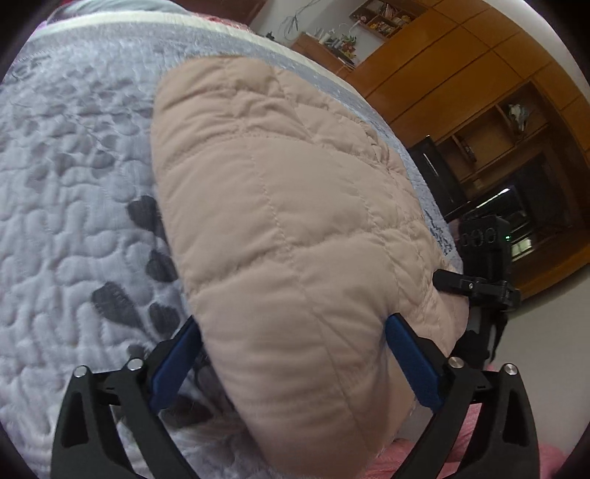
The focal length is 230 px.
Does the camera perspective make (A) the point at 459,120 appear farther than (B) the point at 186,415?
Yes

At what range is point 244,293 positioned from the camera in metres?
0.082

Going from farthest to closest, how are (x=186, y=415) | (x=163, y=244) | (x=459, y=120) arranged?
1. (x=459, y=120)
2. (x=163, y=244)
3. (x=186, y=415)

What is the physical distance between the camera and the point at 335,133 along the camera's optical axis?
0.149 metres

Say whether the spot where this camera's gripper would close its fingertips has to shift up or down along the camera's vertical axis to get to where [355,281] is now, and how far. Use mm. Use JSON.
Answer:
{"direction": "up", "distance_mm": 21}

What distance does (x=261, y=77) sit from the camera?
12.5cm

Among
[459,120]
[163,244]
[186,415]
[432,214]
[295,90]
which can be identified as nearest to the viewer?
[186,415]

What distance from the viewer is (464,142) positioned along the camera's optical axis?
1213mm

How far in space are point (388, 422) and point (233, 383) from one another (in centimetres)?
9.2

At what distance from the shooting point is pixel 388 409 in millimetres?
96

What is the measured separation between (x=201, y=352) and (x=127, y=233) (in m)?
0.081

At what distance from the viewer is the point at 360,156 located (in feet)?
0.513

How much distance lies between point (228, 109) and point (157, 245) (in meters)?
0.090

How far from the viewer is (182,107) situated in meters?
0.104

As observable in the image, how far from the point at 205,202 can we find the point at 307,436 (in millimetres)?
111

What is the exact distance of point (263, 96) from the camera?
123mm

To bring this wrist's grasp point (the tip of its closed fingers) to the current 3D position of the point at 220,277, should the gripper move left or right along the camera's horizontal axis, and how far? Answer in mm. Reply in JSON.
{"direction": "left", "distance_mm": 29}

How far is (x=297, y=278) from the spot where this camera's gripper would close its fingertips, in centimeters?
5.1

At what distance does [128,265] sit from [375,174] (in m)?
0.174

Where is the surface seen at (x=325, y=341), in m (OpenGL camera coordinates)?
(0.012, -0.035, -0.083)

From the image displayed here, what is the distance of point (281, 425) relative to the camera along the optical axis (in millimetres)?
73

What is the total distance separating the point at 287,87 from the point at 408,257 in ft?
0.491

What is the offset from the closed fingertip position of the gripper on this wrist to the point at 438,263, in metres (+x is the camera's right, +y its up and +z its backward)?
(0.132, 0.023, -0.045)

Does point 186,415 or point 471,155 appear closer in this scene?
point 186,415

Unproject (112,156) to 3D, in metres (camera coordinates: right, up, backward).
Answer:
(-0.129, 0.067, -0.111)

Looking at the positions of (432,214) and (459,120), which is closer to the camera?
(432,214)

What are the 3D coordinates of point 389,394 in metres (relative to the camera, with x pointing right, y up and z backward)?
(0.052, -0.079, -0.098)
